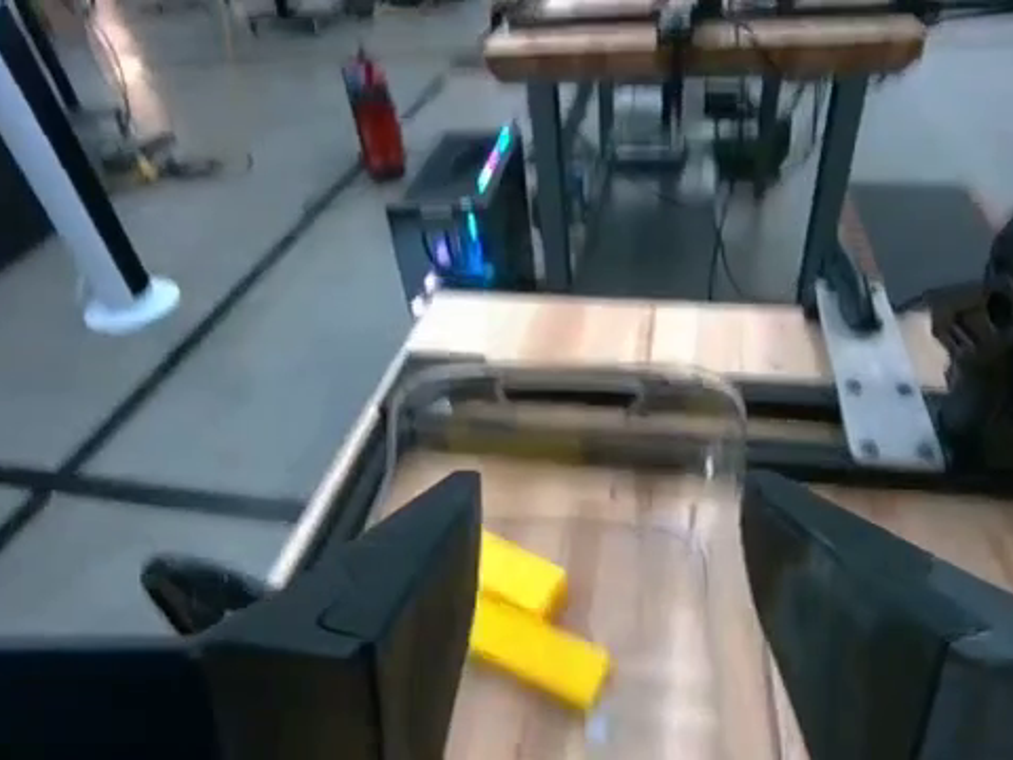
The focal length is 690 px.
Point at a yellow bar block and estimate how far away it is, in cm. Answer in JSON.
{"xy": [524, 581], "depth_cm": 34.6}
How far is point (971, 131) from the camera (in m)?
2.80
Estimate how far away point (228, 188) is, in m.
3.00
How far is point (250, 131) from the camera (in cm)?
353.0
